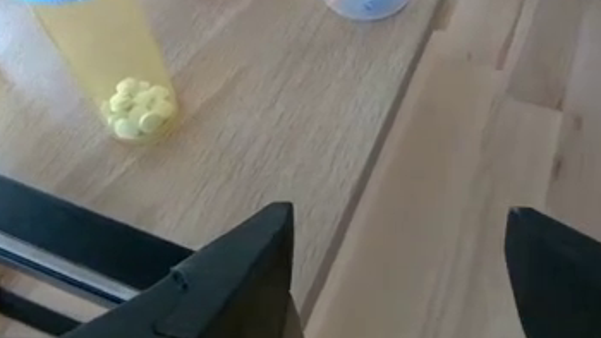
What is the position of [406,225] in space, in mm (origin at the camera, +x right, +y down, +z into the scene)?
(59, 31, 306)

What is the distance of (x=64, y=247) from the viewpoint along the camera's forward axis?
11.3 centimetres

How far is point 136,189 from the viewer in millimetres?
160

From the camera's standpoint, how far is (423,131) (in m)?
0.339

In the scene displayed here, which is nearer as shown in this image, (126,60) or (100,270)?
(100,270)

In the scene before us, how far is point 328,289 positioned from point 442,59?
179 mm

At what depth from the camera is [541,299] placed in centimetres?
8.8

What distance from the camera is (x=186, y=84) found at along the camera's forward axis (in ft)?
0.591

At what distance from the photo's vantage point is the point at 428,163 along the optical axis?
32.6 centimetres

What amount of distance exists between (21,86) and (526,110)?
27.9 cm

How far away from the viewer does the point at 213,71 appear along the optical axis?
182 millimetres

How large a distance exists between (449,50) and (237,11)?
21.8cm

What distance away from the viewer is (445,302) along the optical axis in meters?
0.280

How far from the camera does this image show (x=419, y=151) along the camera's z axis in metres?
0.331

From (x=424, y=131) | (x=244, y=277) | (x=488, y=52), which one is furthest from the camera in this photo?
(x=488, y=52)

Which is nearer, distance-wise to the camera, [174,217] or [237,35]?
[174,217]

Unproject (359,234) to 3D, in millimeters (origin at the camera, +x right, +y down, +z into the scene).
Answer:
(33, 35, 306)

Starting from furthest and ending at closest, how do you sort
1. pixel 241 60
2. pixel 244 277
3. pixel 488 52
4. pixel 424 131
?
pixel 488 52 > pixel 424 131 > pixel 241 60 > pixel 244 277

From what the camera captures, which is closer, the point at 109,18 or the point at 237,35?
the point at 109,18

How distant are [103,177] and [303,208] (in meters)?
0.058

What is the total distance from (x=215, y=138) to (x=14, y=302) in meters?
0.197

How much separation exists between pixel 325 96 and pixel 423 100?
19.5 centimetres

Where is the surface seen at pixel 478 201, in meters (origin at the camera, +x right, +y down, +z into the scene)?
(0.101, 0.019, 0.309)
